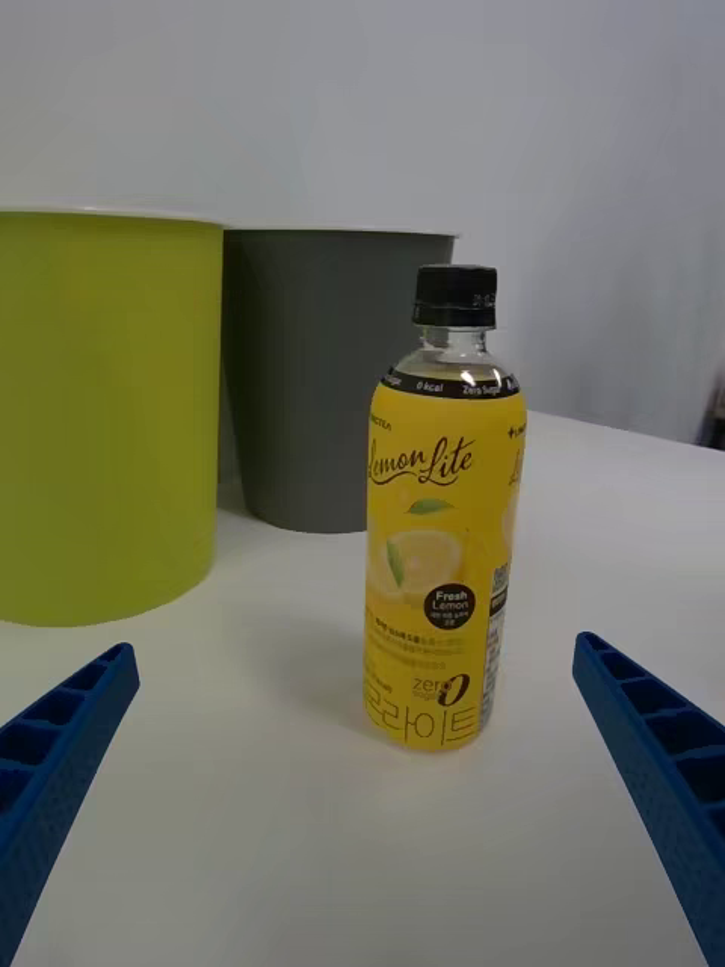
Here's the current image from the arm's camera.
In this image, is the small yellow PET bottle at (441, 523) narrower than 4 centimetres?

no

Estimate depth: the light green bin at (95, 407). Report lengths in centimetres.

31.0 centimetres

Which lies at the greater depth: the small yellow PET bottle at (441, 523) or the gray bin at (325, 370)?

the gray bin

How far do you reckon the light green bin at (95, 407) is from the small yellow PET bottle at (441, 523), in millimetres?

197 millimetres

